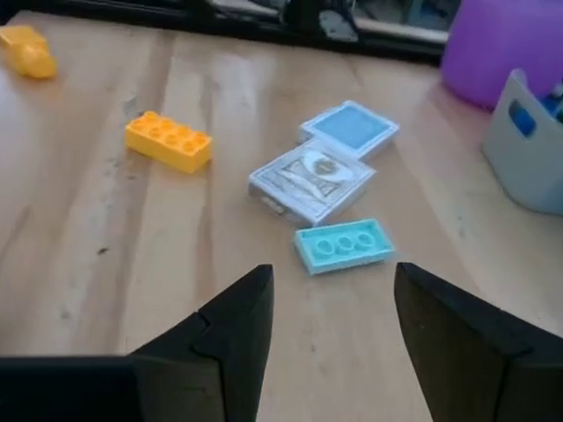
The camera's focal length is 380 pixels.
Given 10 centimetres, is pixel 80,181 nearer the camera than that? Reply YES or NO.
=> NO.
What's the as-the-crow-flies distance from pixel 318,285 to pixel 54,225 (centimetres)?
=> 17.4 centimetres.
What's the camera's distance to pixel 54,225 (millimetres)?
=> 247 millimetres.
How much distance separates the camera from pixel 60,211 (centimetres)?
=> 25.6 centimetres.
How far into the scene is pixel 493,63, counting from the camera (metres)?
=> 0.459 metres.
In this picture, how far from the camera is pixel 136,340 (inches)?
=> 7.9 inches.
